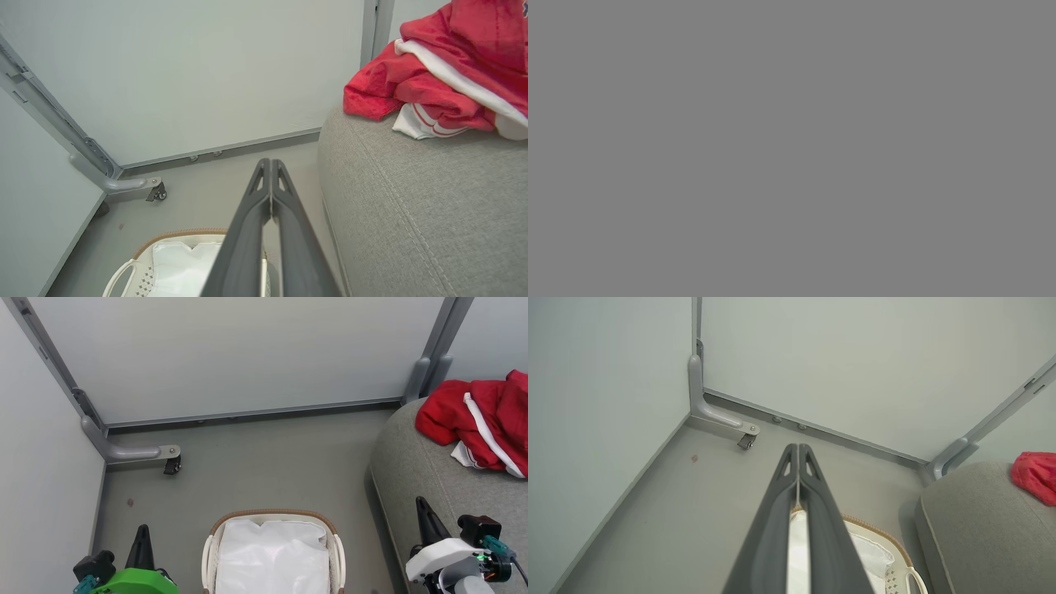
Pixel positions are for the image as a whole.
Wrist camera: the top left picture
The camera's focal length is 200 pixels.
Q1. Who is nearer to the camera, point (94, 195) or the seat at pixel (411, 206)?
A1. The seat at pixel (411, 206).

Q2. What's the depth to point (400, 143)?
A2. 248 millimetres.

Q3. In terms of distance from the camera, by what margin does point (208, 245) exceed point (345, 148)?
A3. 139 millimetres.

Q4. Depth ordering question: point (113, 70) in front of point (425, 75) relative to the camera? Return a boolean.
A4. False

